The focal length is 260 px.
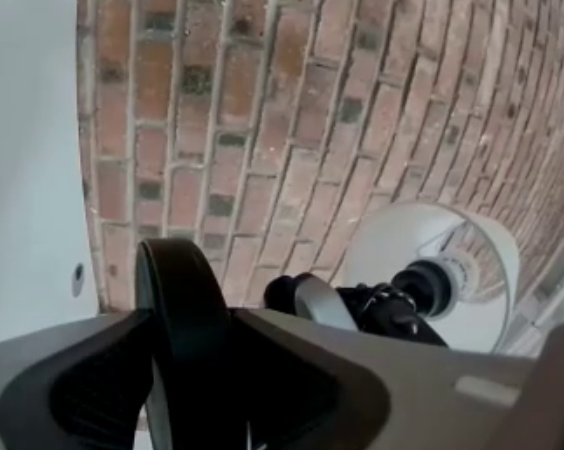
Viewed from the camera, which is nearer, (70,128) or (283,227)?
(70,128)

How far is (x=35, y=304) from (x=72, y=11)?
0.379m

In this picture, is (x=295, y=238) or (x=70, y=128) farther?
(x=295, y=238)

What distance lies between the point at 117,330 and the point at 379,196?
1.637ft

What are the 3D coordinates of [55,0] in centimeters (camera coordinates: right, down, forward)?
(-22.5, -24.1, 14.5)

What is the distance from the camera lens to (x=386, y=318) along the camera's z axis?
6.11 inches

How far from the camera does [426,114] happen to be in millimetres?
438

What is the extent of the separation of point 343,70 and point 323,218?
0.834ft

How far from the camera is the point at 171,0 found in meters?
0.231

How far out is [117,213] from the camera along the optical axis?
0.376 metres

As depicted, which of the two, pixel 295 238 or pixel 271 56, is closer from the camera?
pixel 271 56

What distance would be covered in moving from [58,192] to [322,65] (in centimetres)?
40.5

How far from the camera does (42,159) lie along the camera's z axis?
20.5 cm

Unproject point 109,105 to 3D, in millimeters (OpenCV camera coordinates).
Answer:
(-227, -162, 278)

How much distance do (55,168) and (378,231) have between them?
0.376 meters

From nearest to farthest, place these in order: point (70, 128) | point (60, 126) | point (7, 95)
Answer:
point (7, 95)
point (60, 126)
point (70, 128)

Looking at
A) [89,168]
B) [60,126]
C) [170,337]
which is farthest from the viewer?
[89,168]

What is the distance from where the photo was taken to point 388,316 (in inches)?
6.16

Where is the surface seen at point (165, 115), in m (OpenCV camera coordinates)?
(-0.154, -0.150, 0.313)

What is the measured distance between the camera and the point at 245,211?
0.444 meters

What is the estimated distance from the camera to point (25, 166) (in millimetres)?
175

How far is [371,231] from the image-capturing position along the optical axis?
0.907 ft

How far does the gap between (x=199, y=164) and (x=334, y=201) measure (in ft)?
0.807
